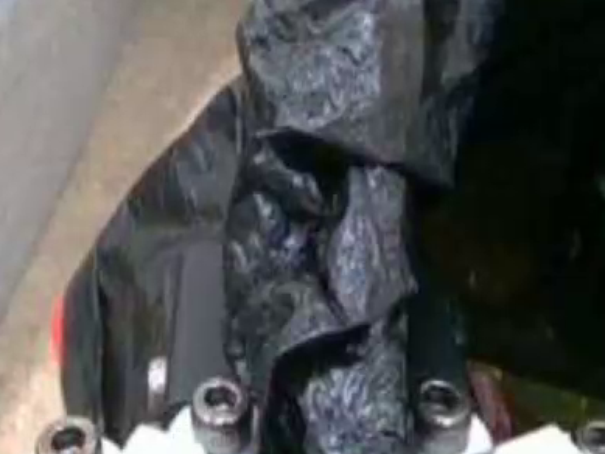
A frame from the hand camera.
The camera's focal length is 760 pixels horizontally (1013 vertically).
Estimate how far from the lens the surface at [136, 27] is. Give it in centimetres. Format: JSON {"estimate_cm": 82.0}
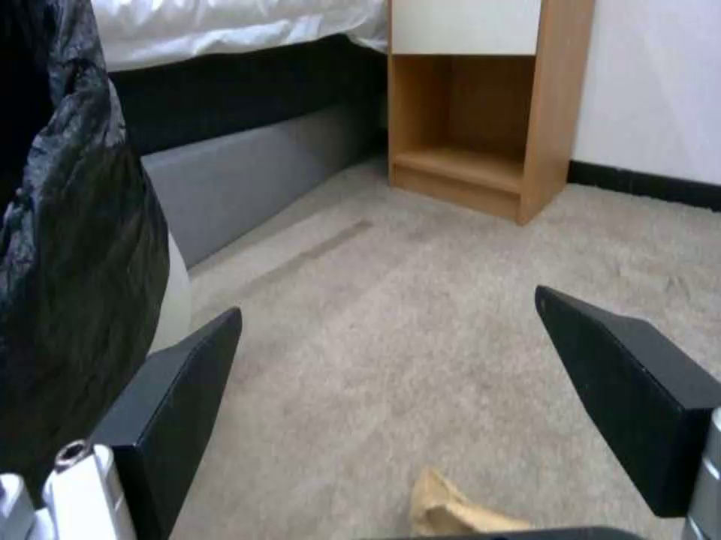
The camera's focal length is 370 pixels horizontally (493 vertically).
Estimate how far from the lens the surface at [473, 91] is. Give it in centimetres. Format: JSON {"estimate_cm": 112.4}
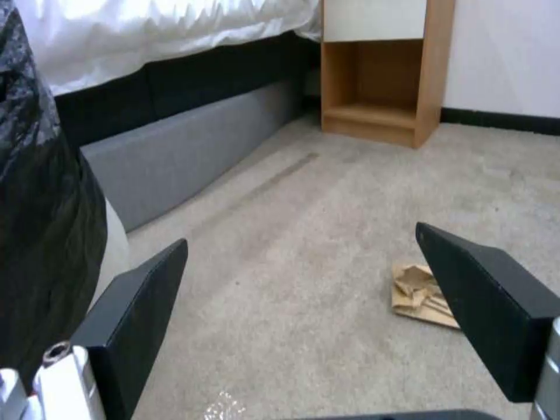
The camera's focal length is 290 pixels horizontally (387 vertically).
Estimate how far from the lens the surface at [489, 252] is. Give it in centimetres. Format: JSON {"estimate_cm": 9.4}
